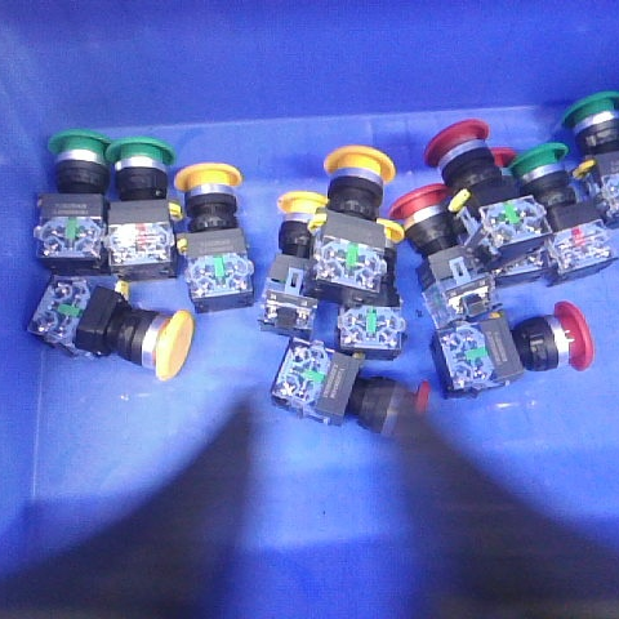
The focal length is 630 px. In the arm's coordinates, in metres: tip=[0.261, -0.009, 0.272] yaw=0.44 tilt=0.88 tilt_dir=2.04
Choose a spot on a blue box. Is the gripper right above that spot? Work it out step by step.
Blue box: at (35, 445)
Going straight down, the gripper lands at: (316, 581)
Error right in the picture ≈ -0.145 m
Error up in the picture ≈ 0.059 m
Picture right, in the arm's axes = (cos(yaw), sin(yaw)) = (cos(0.44), sin(0.44)) = (0.905, 0.426)
Picture up, in the arm's axes = (-sin(yaw), cos(yaw)) = (-0.426, 0.905)
Move = error right × picture right + error up × picture up = -0.145 × (0.905, 0.426) + 0.059 × (-0.426, 0.905) = (-0.156, -0.008) m
Target = tip + move = (0.261, -0.009) + (-0.156, -0.008) = (0.105, -0.017) m
Distance to move = √((-0.156)² + (-0.008)²) = 0.156 m
Lined up (within 0.02 m)? 0.156 ≥ 0.02, so no
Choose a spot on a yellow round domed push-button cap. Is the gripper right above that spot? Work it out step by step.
Yellow round domed push-button cap: at (176, 335)
Going straight down, the gripper lands at: (316, 581)
Error right in the picture ≈ -0.074 m
Error up in the picture ≈ 0.108 m
Picture right, in the arm's axes = (cos(yaw), sin(yaw)) = (cos(0.44), sin(0.44)) = (0.905, 0.426)
Picture up, in the arm's axes = (-sin(yaw), cos(yaw)) = (-0.426, 0.905)
Move = error right × picture right + error up × picture up = -0.074 × (0.905, 0.426) + 0.108 × (-0.426, 0.905) = (-0.113, 0.066) m
Target = tip + move = (0.261, -0.009) + (-0.113, 0.066) = (0.148, 0.057) m
Distance to move = √((-0.113)² + 0.066²) = 0.131 m
Lined up (within 0.02 m)? 0.131 ≥ 0.02, so no
